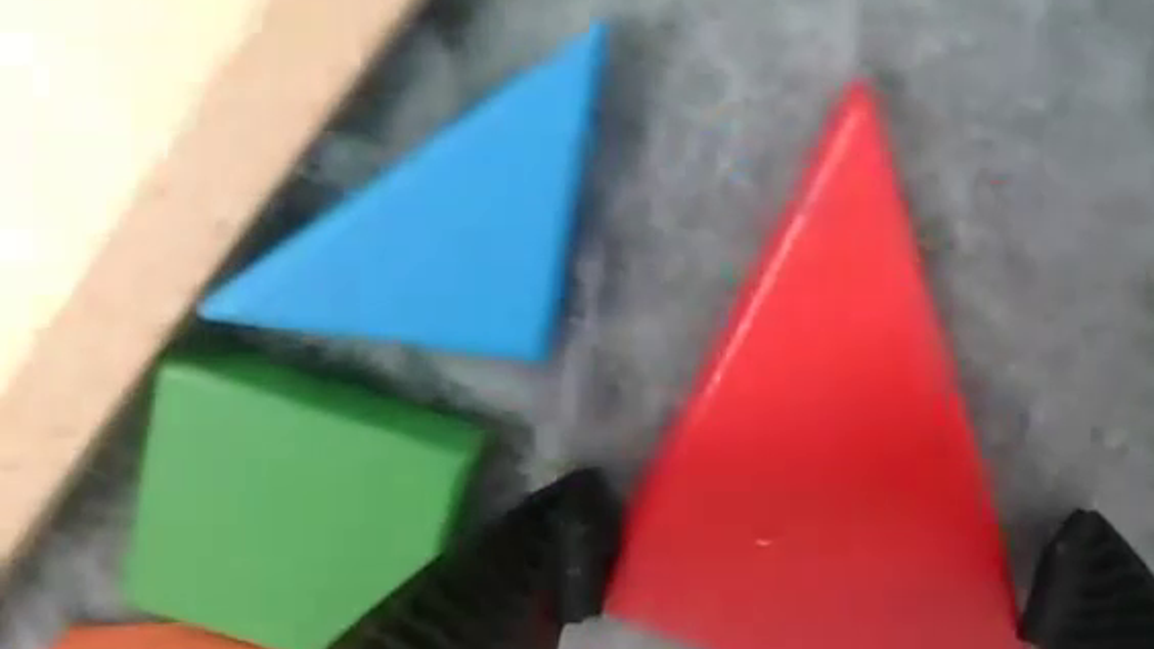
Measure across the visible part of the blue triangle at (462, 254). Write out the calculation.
Real span ~ 2.4 cm
Edge pixels: (396, 161), (537, 360)
Span in the image = sqrt((537 - 396)**2 + (360 - 161)**2) = 244 px
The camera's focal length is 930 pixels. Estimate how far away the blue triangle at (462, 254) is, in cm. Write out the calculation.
Distance from the camera = focal length * real span / span in the image = 930 * 2.4 / 244 = 9.1 cm
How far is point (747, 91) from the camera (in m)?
0.096
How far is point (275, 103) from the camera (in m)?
0.087
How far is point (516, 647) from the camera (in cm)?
9.3
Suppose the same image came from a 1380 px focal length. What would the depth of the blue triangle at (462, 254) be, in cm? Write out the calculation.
Distance from the camera = focal length * real span / span in the image = 1380 * 2.4 / 244 = 13.6 cm
